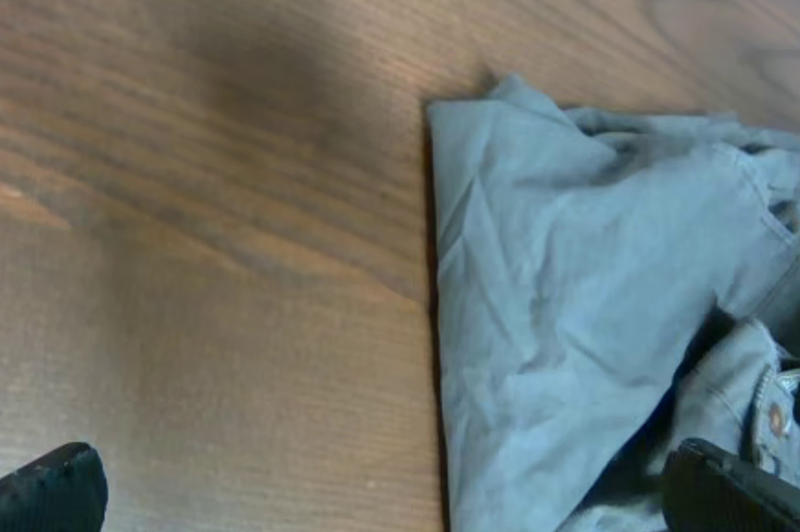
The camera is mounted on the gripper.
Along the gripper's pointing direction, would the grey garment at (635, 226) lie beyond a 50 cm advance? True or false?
False

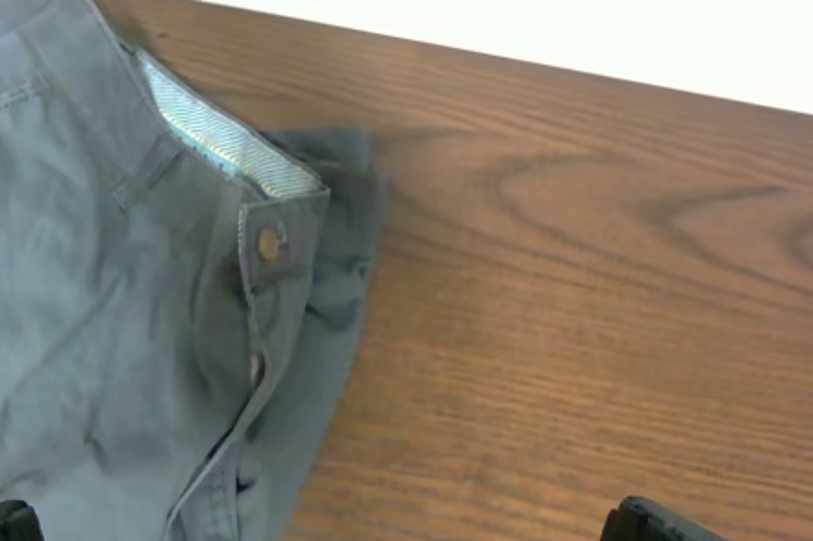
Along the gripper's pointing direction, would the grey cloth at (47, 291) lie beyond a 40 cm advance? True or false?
False

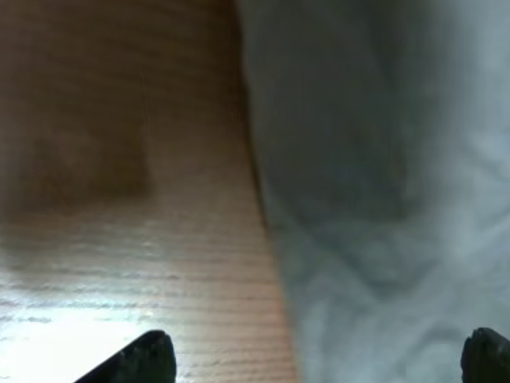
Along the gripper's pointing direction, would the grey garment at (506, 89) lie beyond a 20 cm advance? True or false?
False

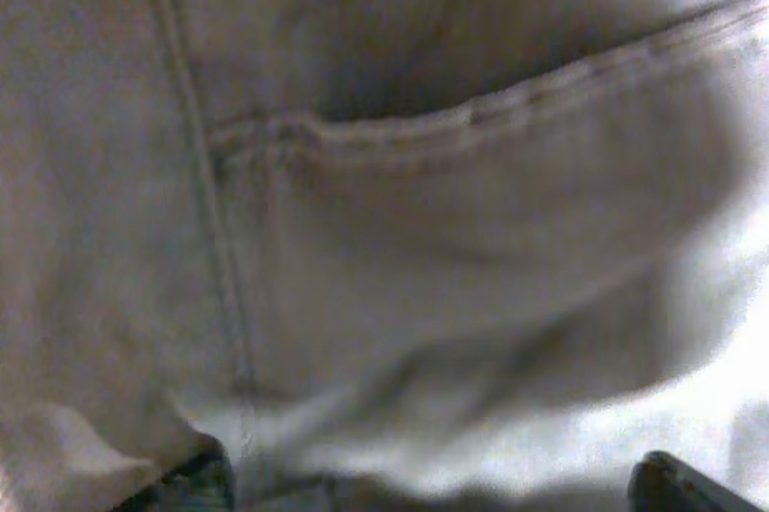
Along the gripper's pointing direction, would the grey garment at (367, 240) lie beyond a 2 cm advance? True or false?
True

